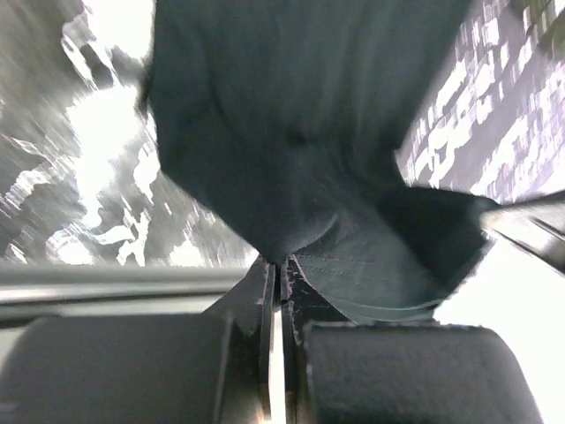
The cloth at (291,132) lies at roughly 26.3 cm from the camera.
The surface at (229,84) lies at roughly 21.8 cm from the camera.
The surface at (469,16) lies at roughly 29.0 cm from the camera.
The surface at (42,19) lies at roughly 16.0 cm from the camera.
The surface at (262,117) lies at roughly 24.4 cm from the camera.
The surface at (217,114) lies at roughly 22.7 cm from the camera.
